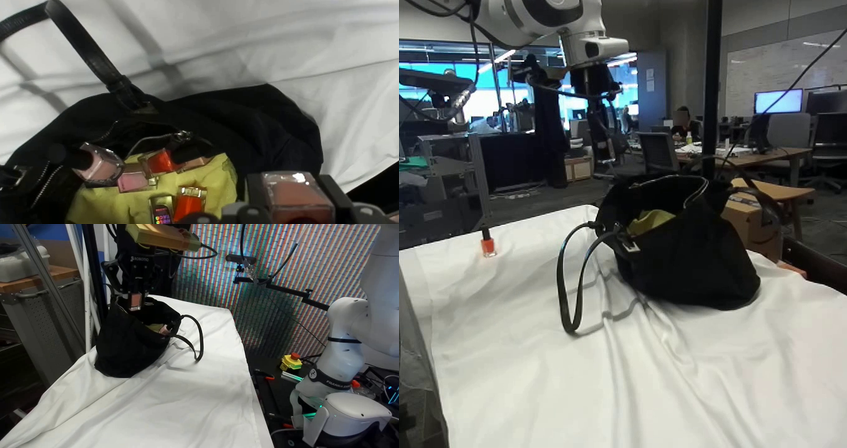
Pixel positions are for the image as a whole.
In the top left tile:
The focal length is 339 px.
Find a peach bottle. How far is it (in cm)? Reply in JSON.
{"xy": [299, 203], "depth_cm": 14.2}
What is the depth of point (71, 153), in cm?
27.3
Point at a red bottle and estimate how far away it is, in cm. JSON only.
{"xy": [161, 162], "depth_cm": 35.1}
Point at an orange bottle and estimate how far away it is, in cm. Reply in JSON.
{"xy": [190, 204], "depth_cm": 40.2}
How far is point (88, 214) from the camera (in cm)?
39.4
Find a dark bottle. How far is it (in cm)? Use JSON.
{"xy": [162, 215], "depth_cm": 40.9}
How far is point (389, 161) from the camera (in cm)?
45.2
